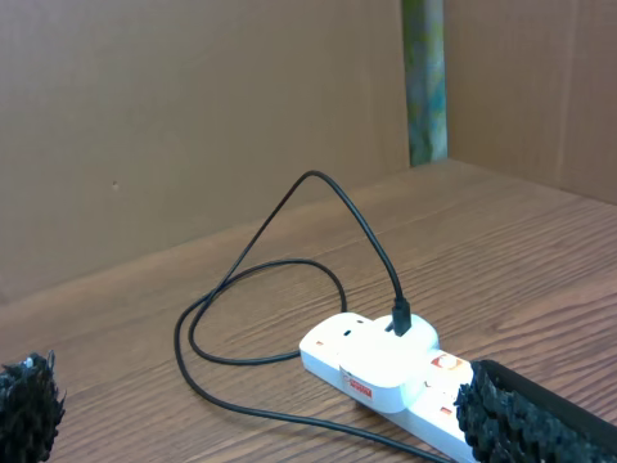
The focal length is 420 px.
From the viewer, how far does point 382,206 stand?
620 mm

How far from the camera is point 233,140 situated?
0.601 meters

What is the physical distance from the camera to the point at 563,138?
21.67 inches

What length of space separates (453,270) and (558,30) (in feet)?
1.038

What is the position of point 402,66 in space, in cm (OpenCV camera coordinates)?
(14.7, -26.0, 67.0)

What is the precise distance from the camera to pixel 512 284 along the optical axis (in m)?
0.413

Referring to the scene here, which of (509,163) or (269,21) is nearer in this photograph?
(269,21)

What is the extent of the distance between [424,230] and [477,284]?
0.420ft

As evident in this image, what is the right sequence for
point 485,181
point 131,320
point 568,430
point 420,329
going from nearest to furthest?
point 568,430 → point 420,329 → point 131,320 → point 485,181

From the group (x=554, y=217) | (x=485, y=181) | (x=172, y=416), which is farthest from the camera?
(x=485, y=181)

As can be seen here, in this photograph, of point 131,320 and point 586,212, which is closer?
point 131,320

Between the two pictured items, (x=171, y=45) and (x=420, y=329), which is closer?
(x=420, y=329)

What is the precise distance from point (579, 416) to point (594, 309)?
0.355m

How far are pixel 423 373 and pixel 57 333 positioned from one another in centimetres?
40.8

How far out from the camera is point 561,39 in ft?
1.681

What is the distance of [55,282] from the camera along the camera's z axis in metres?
0.563

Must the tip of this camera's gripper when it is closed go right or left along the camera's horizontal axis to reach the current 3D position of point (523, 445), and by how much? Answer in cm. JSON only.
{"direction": "right", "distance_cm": 5.0}

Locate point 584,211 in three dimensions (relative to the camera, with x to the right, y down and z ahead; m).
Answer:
(0.319, -0.023, 0.514)

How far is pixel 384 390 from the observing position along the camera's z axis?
267 millimetres

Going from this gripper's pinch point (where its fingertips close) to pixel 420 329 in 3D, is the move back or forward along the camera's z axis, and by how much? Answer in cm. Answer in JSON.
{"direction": "forward", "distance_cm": 19.5}

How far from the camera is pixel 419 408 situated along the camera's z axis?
0.894ft

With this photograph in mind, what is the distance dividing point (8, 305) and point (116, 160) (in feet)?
0.824

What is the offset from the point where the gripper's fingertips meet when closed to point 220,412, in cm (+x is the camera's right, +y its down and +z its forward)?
(-6.1, 10.9, 23.2)

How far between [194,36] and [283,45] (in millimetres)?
124

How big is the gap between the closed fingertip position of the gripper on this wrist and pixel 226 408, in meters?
0.254

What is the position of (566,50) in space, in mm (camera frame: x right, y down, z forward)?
(299, -211, 512)

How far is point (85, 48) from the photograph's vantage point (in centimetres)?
48.7
